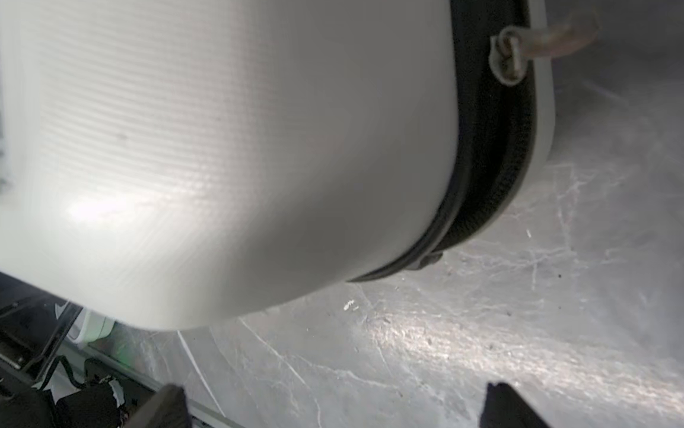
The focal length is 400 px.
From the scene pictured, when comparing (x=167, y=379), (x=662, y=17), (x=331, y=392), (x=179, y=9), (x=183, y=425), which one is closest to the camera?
(x=179, y=9)

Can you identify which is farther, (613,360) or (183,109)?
(613,360)

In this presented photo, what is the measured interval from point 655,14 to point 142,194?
225mm

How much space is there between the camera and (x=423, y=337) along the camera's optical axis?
0.871 feet

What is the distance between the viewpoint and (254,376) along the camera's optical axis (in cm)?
37.1

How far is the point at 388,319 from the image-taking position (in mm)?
280

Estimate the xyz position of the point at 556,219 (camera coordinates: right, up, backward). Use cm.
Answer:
(11.1, -0.2, -21.2)

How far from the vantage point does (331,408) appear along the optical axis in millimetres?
318

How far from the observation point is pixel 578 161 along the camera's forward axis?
0.203 metres

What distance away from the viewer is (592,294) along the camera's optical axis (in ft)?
0.677

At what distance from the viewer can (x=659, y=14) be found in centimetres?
17.8

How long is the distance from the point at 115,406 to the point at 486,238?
0.497m

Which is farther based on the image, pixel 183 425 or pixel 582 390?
pixel 582 390

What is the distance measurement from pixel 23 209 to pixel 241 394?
34.4 cm

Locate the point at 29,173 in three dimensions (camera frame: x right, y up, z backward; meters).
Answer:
(-0.062, 0.008, -0.077)

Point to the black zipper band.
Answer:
(476, 78)

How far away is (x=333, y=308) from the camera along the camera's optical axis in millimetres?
309

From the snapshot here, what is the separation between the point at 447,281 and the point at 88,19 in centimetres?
22.7
